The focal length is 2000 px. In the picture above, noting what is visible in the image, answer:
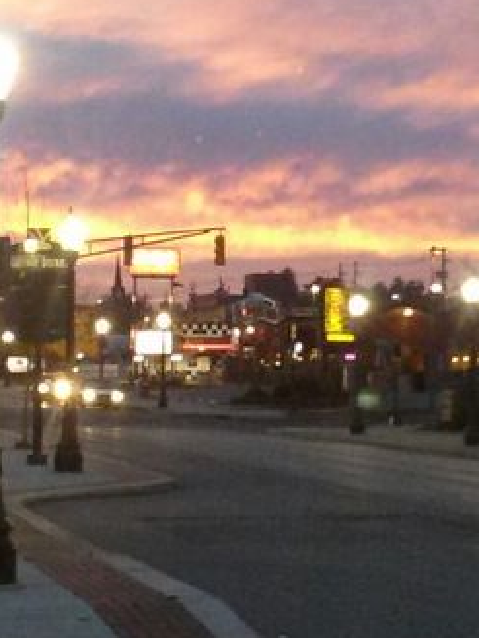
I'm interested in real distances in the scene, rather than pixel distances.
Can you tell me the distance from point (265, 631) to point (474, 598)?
269cm

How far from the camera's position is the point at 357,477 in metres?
35.8

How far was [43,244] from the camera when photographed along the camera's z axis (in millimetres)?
37813

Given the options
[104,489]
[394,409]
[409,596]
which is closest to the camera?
[409,596]

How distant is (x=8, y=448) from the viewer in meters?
44.7

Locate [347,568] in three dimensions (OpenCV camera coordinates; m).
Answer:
(1.04, 2.41, 19.43)

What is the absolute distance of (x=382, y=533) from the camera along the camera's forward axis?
23453 millimetres

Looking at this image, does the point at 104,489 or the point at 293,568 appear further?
the point at 104,489

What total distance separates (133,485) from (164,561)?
435 inches

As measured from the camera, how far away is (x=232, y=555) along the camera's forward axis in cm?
2099

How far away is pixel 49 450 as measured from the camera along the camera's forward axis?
44873 millimetres

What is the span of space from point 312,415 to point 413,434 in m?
21.8

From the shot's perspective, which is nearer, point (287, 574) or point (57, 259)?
point (287, 574)

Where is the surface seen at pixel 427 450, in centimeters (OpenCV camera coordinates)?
(454, 317, 4860)

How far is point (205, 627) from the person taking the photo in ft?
46.9

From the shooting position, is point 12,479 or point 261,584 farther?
point 12,479

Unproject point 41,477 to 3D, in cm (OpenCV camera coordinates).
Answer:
(-326, 262, 3300)

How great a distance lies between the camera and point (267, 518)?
85.2ft

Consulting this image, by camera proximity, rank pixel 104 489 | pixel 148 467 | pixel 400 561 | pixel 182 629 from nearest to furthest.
1. pixel 182 629
2. pixel 400 561
3. pixel 104 489
4. pixel 148 467

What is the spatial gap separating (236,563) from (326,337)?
48631 mm

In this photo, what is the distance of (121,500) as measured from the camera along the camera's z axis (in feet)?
96.3

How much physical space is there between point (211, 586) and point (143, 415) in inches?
2343

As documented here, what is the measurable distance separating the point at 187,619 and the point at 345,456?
30337mm
